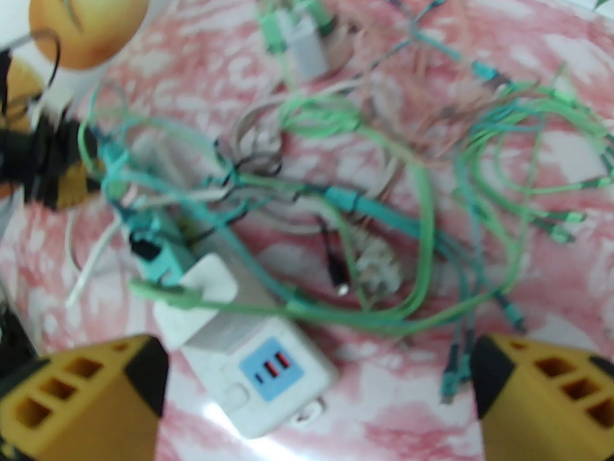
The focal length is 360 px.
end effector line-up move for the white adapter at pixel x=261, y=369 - left by 4.0 cm, down by 11.3 cm
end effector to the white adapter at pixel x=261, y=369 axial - 7.5 cm
